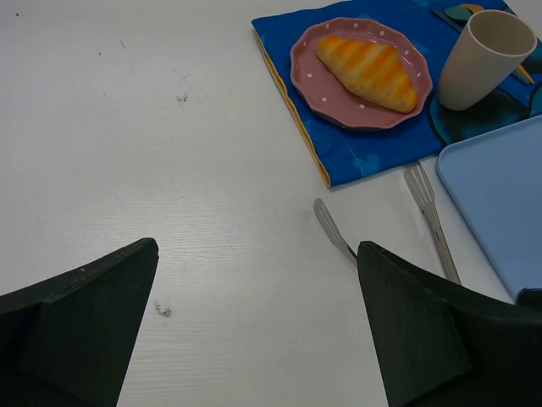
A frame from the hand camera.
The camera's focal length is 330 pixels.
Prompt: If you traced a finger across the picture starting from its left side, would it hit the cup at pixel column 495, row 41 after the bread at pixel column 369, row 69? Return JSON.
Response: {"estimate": "yes"}

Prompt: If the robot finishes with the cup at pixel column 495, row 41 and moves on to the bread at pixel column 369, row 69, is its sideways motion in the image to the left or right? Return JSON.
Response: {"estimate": "left"}

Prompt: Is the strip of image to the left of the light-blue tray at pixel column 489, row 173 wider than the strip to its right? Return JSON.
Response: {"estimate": "yes"}

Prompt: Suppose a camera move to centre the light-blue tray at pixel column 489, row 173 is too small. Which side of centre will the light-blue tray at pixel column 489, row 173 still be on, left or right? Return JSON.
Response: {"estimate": "right"}

